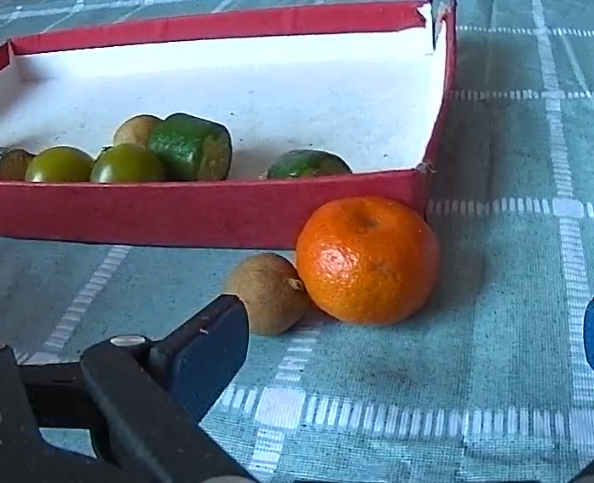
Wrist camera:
Between the spot at pixel 102,172 and the spot at pixel 378,297, the one that lies farther from the camera is the spot at pixel 102,172.
In the real scene, the spot at pixel 102,172 and the spot at pixel 56,188 are separated by 2 cm, point to point.
The distance separating the spot at pixel 465,444 and the spot at pixel 256,325 is roughly 7 cm.
The range from the camera to the spot at pixel 194,3 is 54 cm.
Of the two, the spot at pixel 5,76 and the spot at pixel 256,325, the farther is the spot at pixel 5,76.
